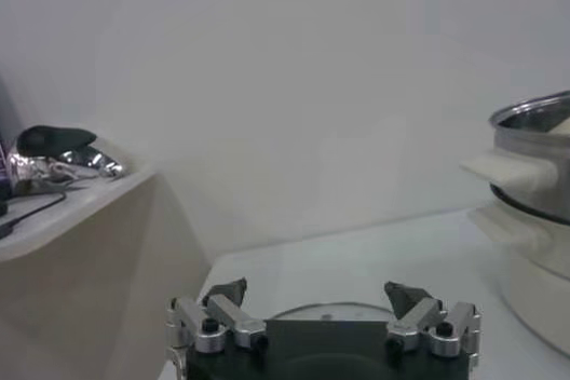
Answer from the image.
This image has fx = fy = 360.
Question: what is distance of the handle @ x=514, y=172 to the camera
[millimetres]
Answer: 293 millimetres.

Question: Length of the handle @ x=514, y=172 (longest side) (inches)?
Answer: 3.1 inches.

